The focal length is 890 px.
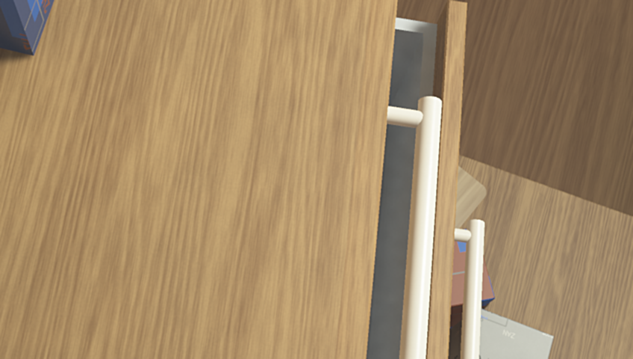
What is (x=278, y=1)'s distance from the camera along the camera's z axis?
33.1cm

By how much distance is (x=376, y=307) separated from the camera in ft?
1.92

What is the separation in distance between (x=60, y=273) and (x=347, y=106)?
4.49 inches

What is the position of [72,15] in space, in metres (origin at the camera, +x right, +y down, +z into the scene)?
(-0.087, -0.059, 0.319)

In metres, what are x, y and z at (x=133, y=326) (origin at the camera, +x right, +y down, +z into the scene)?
(-0.058, 0.047, 0.282)

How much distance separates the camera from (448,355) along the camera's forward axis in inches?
31.72

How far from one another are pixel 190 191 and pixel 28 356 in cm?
7.3

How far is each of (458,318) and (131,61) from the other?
1.852 feet

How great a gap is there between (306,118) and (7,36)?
0.10 metres

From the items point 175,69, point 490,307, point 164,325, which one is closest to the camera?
point 164,325

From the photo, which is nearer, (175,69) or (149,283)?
(149,283)

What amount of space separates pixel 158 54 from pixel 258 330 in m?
0.10

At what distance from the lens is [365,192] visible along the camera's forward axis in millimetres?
321

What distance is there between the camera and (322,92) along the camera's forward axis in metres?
0.32

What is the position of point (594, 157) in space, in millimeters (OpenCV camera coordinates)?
(623, -49, 1992)

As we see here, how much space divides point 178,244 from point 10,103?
0.252ft

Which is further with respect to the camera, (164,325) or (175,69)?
(175,69)

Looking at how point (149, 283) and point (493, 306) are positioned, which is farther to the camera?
point (493, 306)

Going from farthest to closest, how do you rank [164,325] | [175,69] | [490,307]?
[490,307], [175,69], [164,325]

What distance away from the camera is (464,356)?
0.53 m

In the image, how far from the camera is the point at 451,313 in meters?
0.79

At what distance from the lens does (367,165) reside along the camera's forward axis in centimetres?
32.5

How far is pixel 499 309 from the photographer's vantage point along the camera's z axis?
94.4 centimetres
